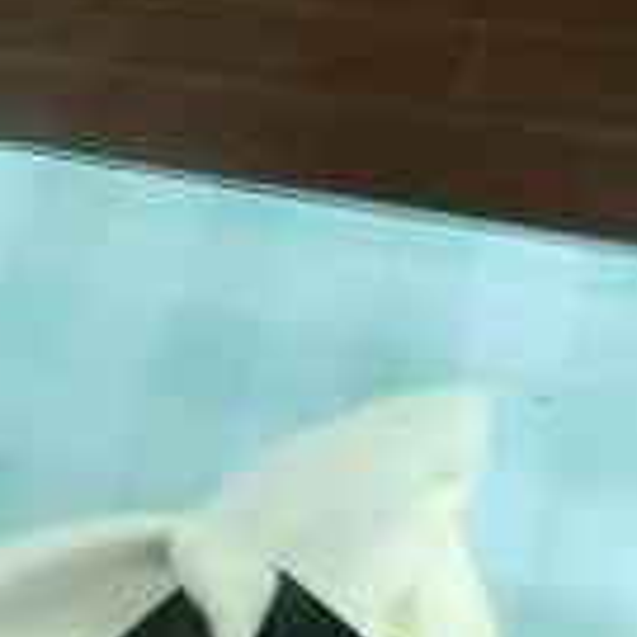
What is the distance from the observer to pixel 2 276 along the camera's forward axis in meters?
0.454

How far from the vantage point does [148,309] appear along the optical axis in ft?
1.451

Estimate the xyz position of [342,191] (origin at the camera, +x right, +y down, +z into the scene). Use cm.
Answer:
(1.0, -5.4, 46.2)

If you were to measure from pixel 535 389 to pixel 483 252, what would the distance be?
0.198ft

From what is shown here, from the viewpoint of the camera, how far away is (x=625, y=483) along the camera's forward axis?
15.79 inches

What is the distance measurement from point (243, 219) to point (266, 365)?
66 mm

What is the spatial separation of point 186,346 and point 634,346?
0.173m

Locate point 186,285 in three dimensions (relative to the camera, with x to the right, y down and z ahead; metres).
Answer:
(-0.054, -0.014, 0.444)

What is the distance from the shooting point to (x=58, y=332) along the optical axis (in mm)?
442

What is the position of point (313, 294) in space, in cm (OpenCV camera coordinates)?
(-0.2, -0.9, 43.8)

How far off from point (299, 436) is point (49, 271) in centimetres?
13.0

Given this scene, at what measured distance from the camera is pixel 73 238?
45.7 cm

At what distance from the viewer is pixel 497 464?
0.407m

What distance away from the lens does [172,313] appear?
0.441 m

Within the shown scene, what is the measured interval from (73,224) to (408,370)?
0.156 meters

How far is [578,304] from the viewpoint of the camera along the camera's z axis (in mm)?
428

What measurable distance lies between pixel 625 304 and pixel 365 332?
9.9 cm

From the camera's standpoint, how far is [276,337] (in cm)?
43.3
